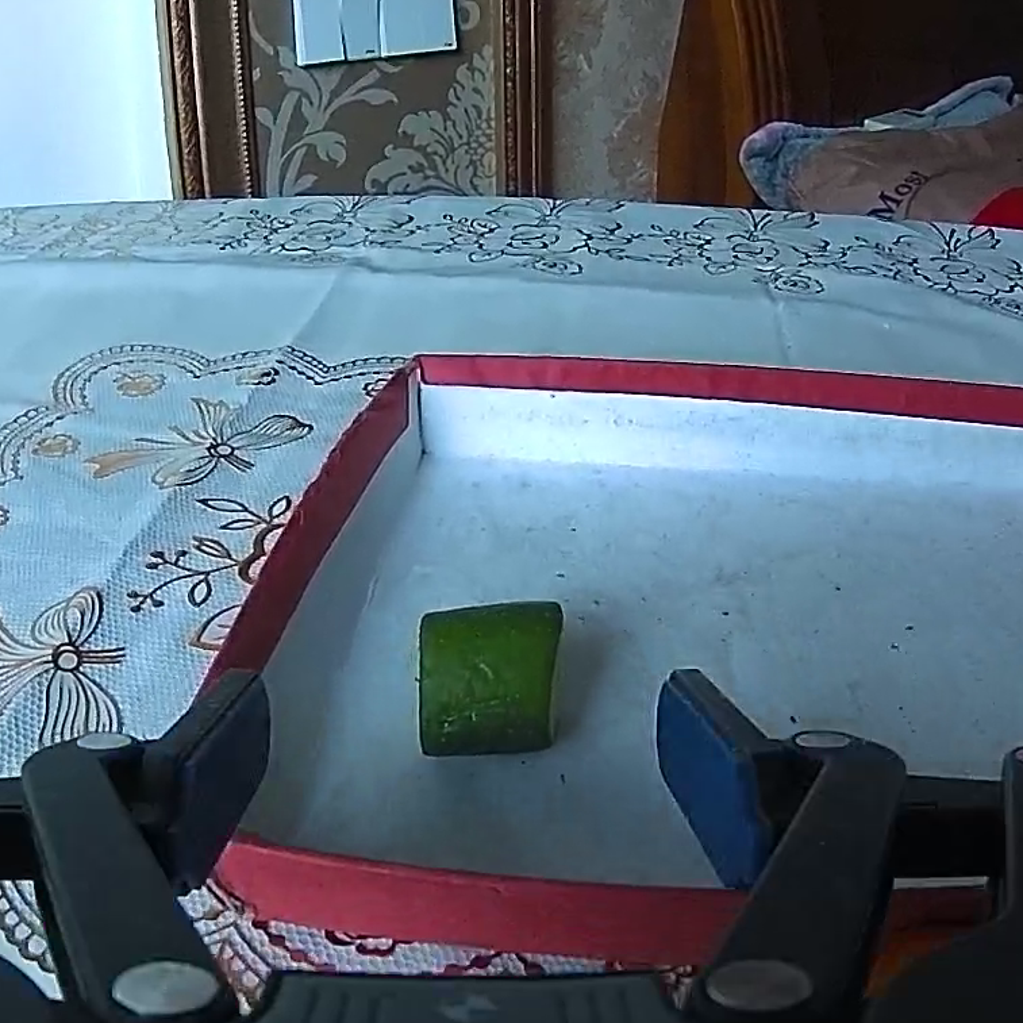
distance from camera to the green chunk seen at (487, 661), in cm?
19.8
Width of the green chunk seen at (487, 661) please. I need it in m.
0.027
